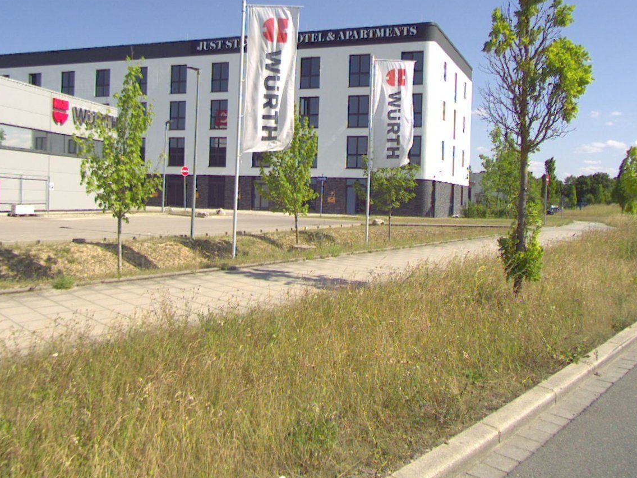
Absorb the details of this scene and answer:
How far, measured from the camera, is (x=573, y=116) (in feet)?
26.2

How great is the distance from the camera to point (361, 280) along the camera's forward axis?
908 centimetres

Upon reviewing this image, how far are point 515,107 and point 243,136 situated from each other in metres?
8.93

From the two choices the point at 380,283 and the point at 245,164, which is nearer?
the point at 380,283

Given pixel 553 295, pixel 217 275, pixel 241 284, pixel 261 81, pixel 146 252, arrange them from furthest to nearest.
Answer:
pixel 146 252, pixel 261 81, pixel 217 275, pixel 241 284, pixel 553 295

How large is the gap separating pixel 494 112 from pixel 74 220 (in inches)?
849

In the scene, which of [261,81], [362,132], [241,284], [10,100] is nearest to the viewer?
[241,284]

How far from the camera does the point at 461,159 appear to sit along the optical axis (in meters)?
53.6

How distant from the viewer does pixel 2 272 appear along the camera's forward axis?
13.4 metres

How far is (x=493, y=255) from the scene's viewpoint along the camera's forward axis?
9703 millimetres

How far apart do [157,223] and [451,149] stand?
30.6 meters

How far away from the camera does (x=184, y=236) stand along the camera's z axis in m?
19.7

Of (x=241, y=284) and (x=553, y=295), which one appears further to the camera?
(x=241, y=284)

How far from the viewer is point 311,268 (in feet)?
32.9

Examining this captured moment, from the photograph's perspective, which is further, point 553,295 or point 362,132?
point 362,132

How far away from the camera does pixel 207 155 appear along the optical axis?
4784 centimetres

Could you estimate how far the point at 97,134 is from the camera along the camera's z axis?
12.4m

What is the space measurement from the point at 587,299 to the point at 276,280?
4.22 metres

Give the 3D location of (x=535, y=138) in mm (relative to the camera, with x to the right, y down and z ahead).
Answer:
(2985, -1353, 8024)

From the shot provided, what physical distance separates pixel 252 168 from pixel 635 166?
99.0 ft

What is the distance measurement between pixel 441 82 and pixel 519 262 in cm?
3953

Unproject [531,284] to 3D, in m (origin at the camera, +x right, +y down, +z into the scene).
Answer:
(2.79, 0.56, 7.76)

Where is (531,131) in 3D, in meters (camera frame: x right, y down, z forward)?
(2.92, -1.44, 7.98)
